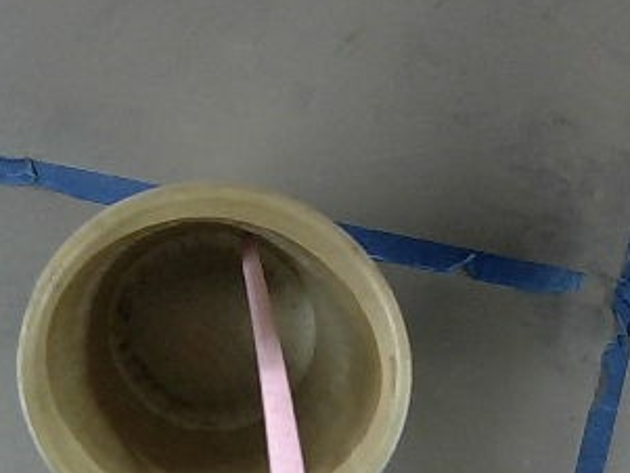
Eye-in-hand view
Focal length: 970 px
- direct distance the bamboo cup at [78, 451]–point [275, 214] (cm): 6.9
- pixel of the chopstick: [283, 451]
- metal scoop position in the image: not in frame
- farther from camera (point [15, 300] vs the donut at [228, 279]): not in frame
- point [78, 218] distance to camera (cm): 32.5
